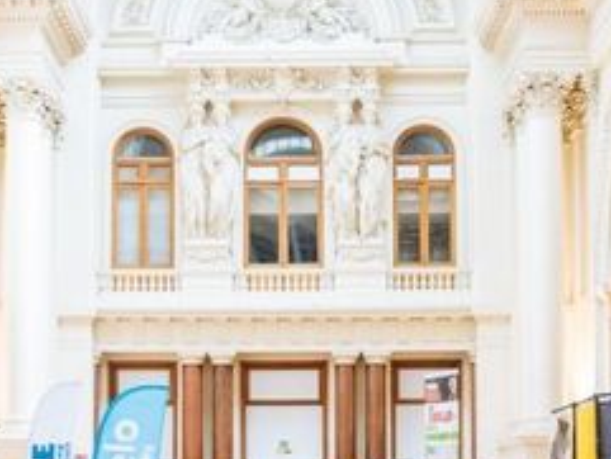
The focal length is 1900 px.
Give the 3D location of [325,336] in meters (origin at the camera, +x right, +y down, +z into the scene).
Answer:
(0.40, 2.09, 37.26)

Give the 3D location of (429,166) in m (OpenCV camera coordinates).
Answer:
(2.51, -1.28, 38.33)

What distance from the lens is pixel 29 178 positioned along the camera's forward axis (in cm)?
3407

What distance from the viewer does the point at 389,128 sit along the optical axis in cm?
3823

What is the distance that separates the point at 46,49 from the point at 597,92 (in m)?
9.95

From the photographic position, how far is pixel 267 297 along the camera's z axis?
37.4m

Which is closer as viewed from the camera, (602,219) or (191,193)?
(602,219)

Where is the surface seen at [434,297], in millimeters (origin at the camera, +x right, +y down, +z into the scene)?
(2543, 1346, 37449)

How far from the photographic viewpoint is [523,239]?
34.6 meters

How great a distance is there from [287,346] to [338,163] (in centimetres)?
376

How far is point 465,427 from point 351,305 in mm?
3229

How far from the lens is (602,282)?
3151cm

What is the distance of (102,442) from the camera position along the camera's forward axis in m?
16.1

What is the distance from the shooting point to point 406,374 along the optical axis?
37.7 metres

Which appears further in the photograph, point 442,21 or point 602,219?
point 442,21

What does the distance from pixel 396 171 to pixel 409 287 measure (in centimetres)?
242

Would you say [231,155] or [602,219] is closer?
[602,219]

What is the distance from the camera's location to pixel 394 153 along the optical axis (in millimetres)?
38185

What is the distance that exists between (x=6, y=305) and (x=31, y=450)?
1832 cm

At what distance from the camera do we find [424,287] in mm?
37629

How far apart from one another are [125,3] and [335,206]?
238 inches
